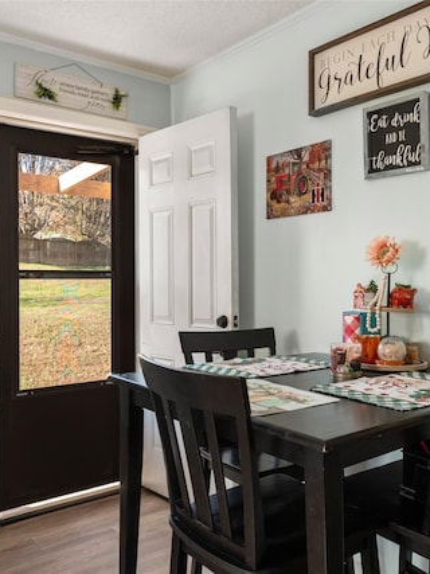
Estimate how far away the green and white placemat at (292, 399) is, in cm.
145.2
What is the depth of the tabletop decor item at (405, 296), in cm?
191.5
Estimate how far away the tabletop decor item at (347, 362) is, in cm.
179.4
